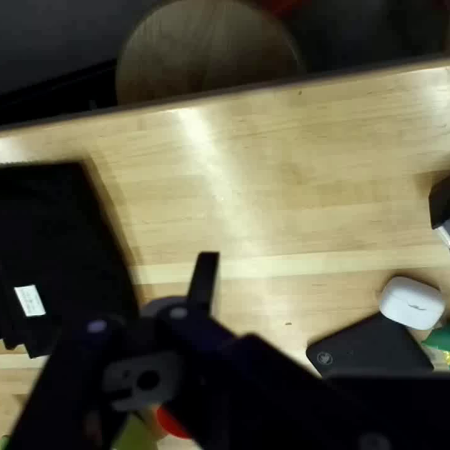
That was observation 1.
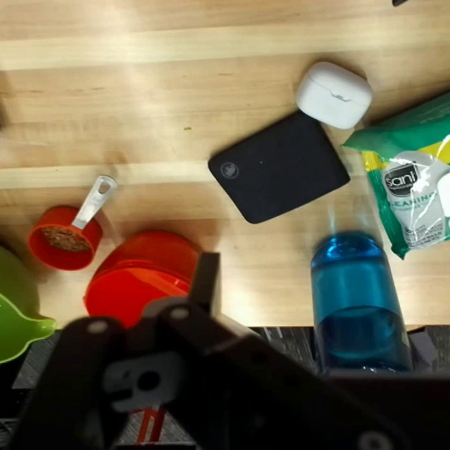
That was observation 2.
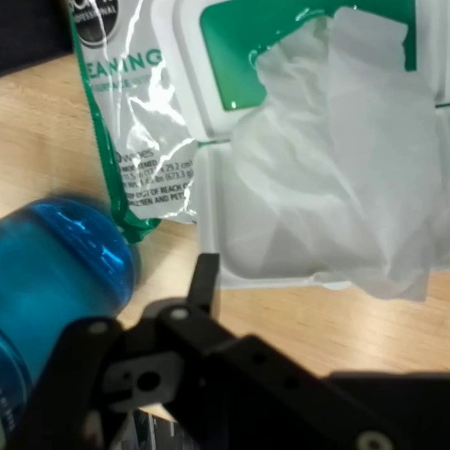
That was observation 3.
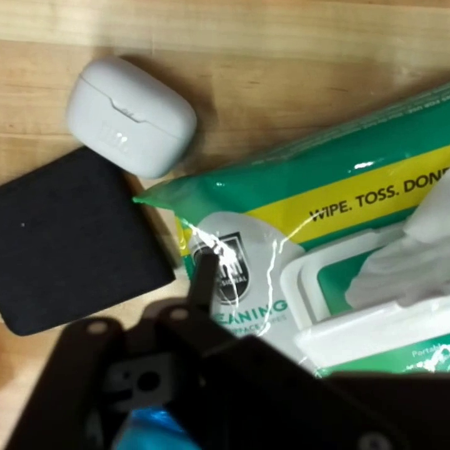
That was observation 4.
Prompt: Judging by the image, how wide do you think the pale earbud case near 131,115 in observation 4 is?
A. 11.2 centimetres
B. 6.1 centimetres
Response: B

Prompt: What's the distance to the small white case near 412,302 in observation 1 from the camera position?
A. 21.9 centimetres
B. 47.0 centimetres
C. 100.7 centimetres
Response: B

